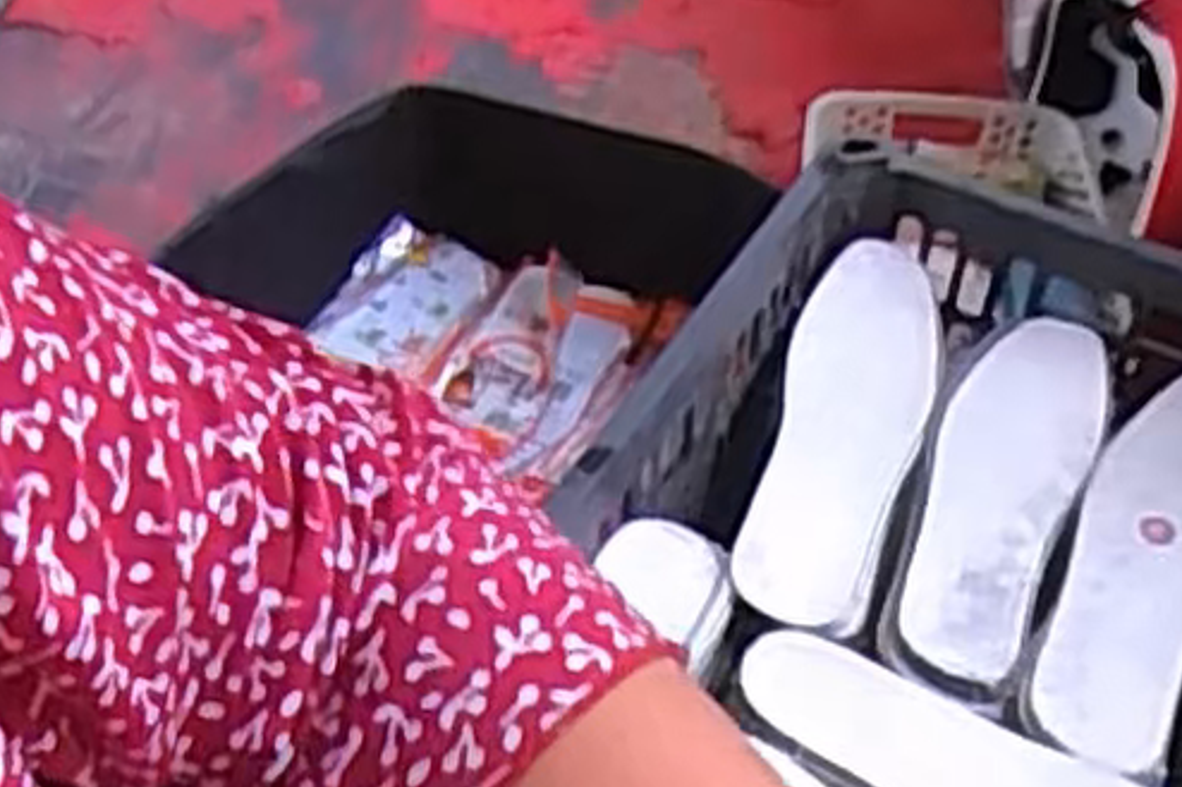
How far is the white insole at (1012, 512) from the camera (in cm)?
76.6
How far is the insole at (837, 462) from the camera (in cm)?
79.2
